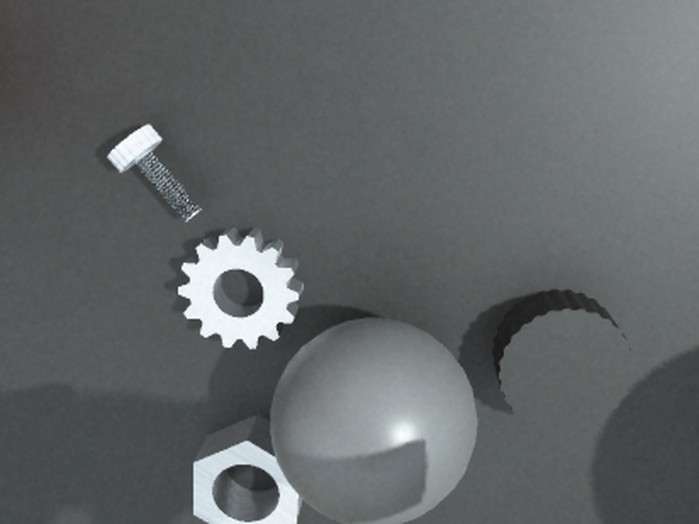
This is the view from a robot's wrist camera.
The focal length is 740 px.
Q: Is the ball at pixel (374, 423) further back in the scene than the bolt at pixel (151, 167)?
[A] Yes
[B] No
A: B
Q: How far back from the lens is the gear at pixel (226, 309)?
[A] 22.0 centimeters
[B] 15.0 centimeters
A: A
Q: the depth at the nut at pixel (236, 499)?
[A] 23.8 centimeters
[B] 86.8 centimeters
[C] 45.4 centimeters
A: A
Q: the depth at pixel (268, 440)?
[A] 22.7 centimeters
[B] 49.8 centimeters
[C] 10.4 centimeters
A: A
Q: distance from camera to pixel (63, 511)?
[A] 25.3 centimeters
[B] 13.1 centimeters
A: A
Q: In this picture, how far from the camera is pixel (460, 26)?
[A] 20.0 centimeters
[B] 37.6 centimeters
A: A
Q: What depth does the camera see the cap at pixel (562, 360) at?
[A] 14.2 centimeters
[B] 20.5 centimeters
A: B
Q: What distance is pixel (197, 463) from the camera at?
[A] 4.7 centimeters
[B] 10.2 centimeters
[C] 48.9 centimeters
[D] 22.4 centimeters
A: D
